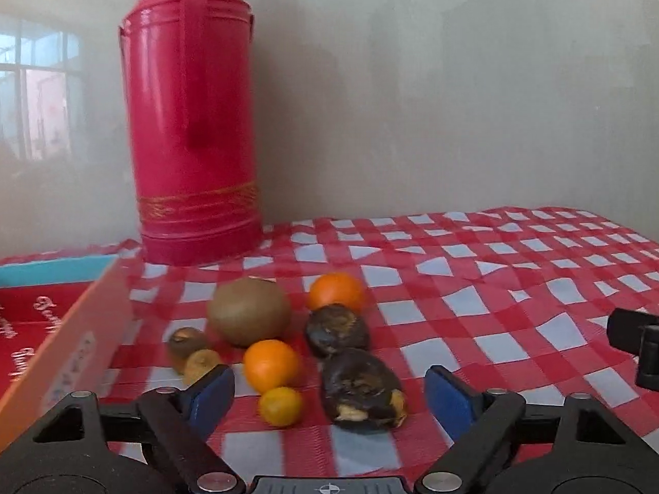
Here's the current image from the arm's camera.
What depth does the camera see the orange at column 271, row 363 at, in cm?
19.9

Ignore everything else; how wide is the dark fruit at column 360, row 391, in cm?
4.1

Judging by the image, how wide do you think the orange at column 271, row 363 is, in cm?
3.1

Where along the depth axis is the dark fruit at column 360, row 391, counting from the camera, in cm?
17.8

